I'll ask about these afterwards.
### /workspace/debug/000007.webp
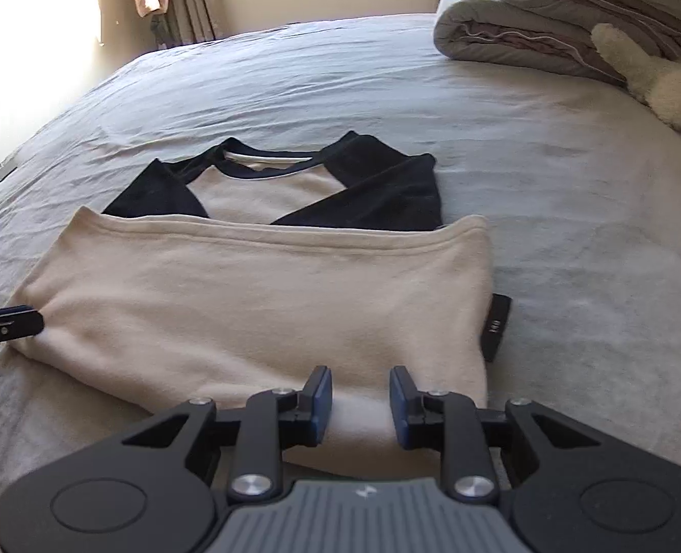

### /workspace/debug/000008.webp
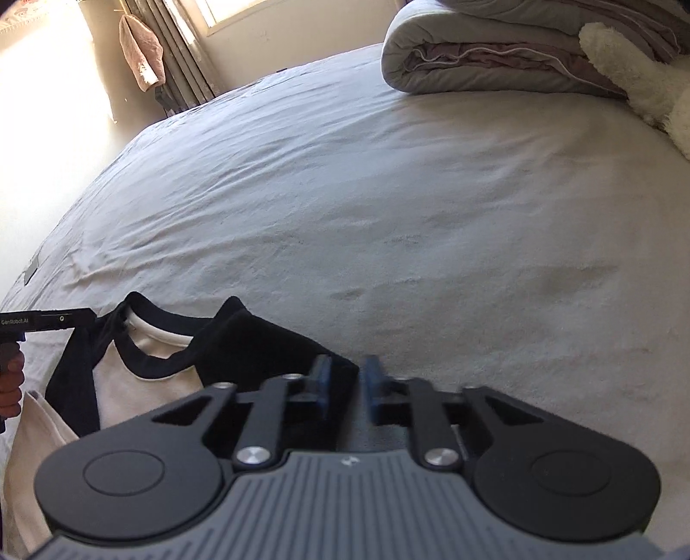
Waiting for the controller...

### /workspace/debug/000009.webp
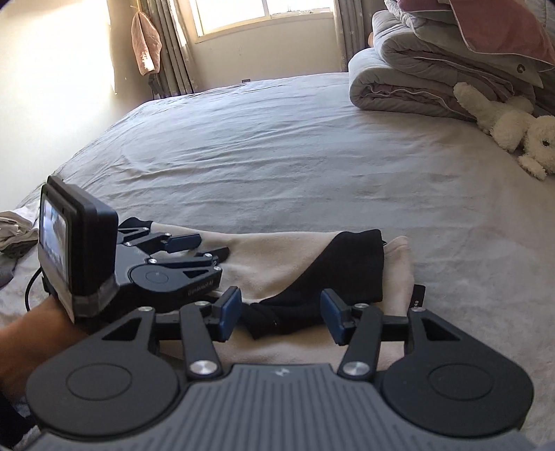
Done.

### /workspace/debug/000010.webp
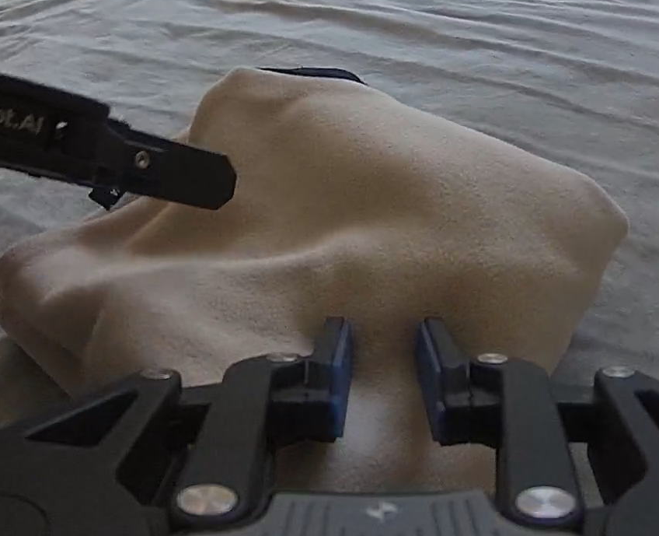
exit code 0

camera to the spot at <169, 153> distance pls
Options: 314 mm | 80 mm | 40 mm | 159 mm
159 mm
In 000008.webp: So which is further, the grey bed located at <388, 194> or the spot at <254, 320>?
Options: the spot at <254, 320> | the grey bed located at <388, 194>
the grey bed located at <388, 194>
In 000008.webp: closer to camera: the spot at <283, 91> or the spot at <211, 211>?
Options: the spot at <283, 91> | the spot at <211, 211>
the spot at <211, 211>
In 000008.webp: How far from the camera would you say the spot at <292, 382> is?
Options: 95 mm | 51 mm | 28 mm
95 mm
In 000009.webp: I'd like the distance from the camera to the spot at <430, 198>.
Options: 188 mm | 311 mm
311 mm
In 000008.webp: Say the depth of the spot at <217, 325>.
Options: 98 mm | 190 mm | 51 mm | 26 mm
190 mm
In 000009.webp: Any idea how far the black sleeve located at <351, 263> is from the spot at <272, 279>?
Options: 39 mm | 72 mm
72 mm
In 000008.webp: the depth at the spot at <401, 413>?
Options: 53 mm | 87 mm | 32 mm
87 mm
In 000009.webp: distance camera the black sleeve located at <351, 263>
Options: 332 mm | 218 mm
218 mm
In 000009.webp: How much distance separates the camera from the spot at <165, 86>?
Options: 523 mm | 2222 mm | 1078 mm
2222 mm
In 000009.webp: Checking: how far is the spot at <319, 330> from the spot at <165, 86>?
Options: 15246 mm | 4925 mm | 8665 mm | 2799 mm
2799 mm
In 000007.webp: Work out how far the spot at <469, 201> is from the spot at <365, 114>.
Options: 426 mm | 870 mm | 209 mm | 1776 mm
209 mm
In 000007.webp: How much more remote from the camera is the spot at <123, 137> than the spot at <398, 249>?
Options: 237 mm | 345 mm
345 mm
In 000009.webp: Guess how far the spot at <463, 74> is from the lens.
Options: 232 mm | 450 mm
450 mm
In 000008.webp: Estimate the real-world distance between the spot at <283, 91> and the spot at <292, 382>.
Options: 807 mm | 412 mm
807 mm
